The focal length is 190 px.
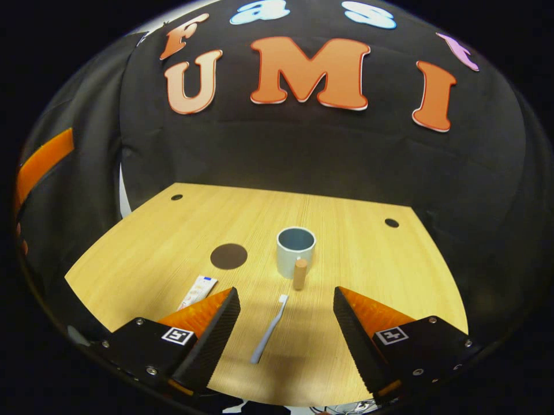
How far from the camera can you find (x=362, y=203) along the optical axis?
658mm

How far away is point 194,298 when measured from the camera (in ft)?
0.935

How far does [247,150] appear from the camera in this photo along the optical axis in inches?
26.24

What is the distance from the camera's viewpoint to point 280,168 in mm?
681

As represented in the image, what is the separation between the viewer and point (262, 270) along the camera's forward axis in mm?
380

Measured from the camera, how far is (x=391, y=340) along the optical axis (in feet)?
0.174

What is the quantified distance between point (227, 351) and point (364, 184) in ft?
2.239

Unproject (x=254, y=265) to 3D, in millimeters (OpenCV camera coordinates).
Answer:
(-48, 140, 391)

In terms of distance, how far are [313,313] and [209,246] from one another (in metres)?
0.305

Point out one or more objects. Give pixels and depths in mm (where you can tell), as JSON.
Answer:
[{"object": "cup", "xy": [296, 250]}, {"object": "toothbrush", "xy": [270, 329], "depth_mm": 248}, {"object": "coaster", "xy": [228, 256], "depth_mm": 416}]

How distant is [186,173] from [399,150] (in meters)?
0.856

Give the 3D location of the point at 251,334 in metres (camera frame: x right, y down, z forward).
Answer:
(-0.043, 0.229, 0.240)

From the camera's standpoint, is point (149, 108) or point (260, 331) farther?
point (149, 108)

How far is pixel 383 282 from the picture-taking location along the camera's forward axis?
328 millimetres

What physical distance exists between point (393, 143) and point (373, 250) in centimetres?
40.6

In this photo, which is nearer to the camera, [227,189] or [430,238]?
[430,238]

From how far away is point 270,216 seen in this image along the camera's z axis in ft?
1.886

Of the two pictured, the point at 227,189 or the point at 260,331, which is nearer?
the point at 260,331
